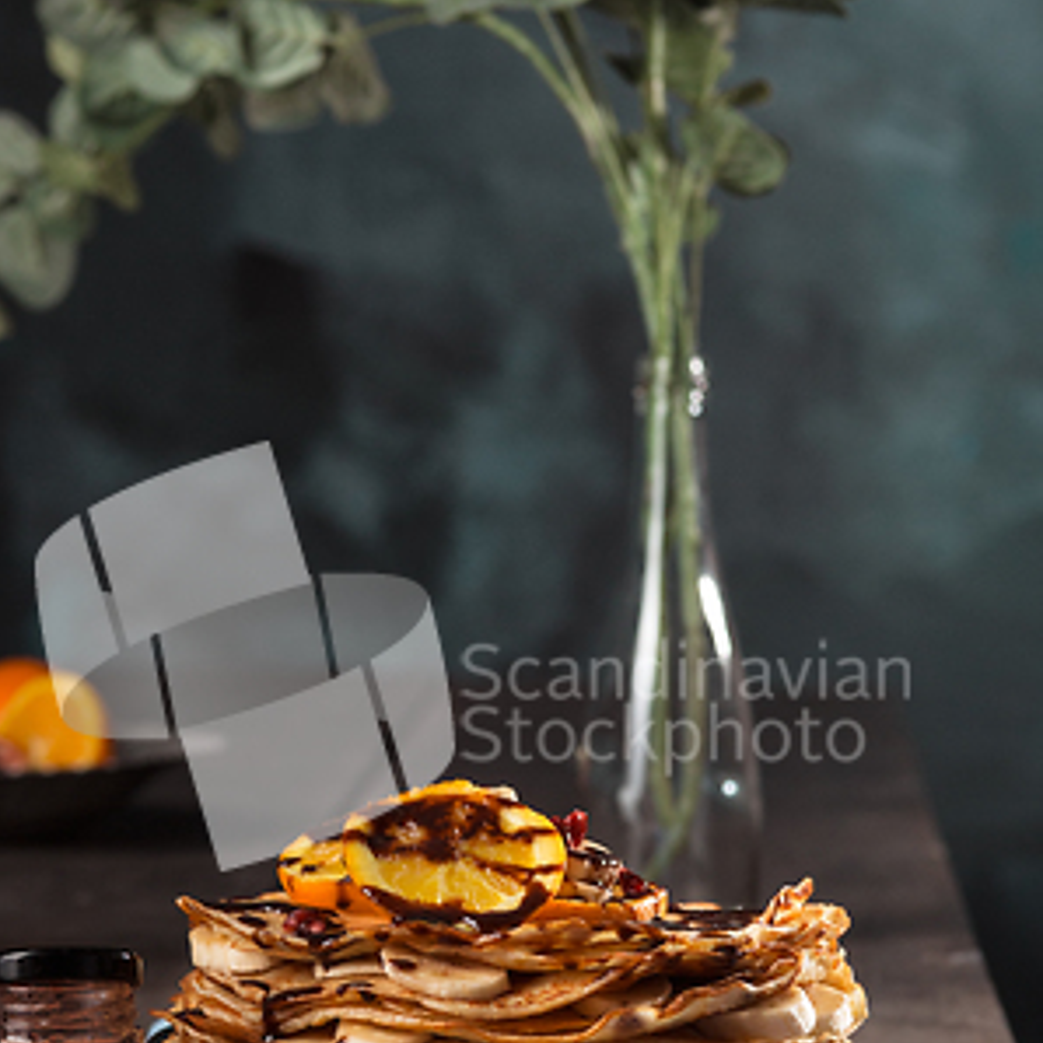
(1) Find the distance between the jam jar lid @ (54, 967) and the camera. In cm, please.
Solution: 87.8 cm
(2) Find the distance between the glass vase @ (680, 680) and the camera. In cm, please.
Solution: 133.9 cm
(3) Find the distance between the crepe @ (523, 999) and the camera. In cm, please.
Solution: 89.9 cm
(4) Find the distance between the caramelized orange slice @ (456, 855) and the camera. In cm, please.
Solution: 93.2 cm
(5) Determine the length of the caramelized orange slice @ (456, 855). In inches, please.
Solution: 2.7 in
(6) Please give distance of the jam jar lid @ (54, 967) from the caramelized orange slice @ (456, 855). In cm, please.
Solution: 13.1 cm
